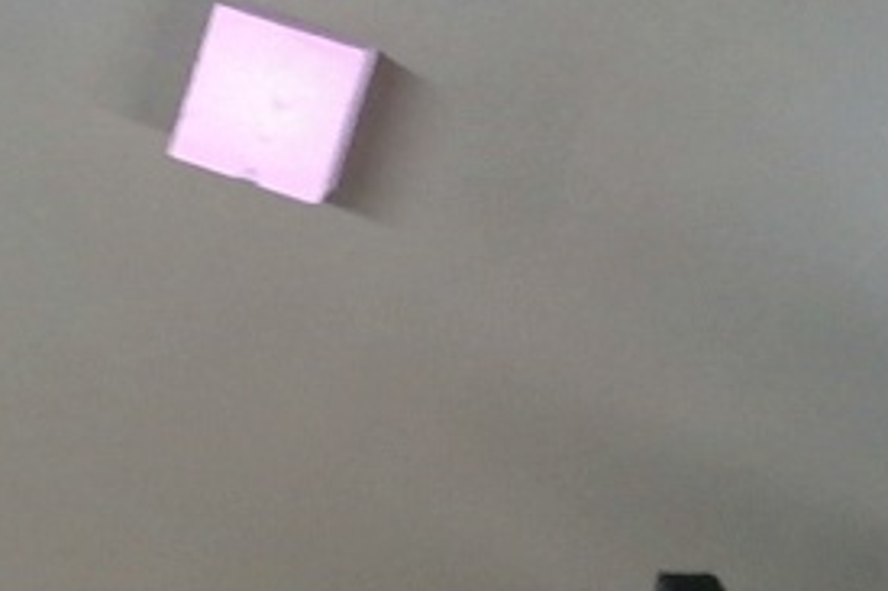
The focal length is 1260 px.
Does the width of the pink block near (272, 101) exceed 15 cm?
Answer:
No
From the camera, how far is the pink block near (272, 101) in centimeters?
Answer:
48 cm
